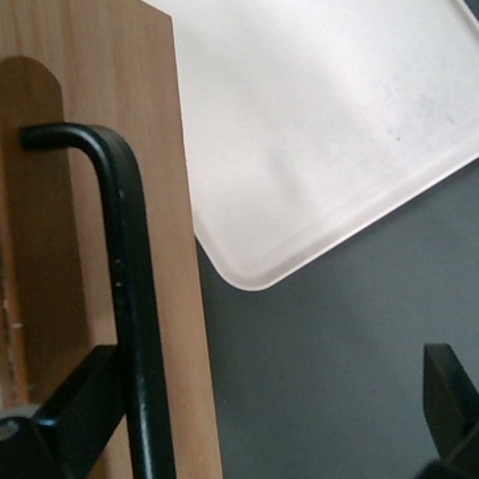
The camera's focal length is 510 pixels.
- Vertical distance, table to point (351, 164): 0.0 centimetres.
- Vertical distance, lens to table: 38.9 centimetres.
